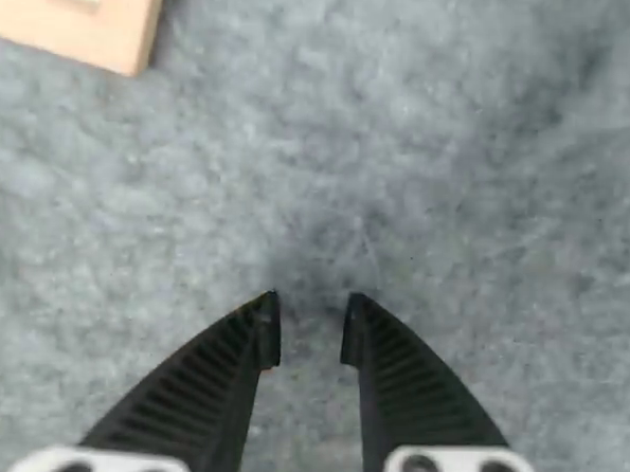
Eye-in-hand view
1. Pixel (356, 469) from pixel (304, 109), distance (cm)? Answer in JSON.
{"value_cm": 9.8}
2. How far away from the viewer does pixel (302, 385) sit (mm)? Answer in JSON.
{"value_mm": 128}
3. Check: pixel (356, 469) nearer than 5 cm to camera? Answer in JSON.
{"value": false}
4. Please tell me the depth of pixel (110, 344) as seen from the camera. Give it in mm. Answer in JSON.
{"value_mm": 123}
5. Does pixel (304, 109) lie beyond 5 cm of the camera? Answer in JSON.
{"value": true}
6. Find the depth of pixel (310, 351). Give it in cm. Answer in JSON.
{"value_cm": 12.6}
